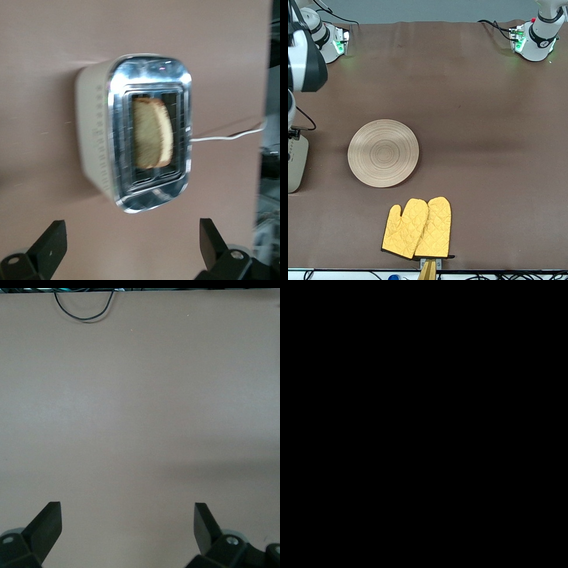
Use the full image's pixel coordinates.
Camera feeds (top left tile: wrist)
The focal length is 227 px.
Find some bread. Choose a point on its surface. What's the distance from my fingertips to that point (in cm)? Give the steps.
Where the fingertips would meet: at (133, 223), depth ~ 16.4 cm
Bread: at (153, 133), depth ~ 32.1 cm
Forward = object depth - fingertip depth = 32.1 - 16.4 = 15.7 cm
Right of the fingertips ~ 1.8 cm
Down from the fingertips ~ -7.1 cm
Total distance = sqrt(forward**2 + right**2 + down**2) = sqrt(15.7**2 + 1.8**2 + (-7.1)**2) = 17.3 cm
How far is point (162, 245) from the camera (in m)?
0.66
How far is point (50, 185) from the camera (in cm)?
45.8
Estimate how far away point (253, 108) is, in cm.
77.6
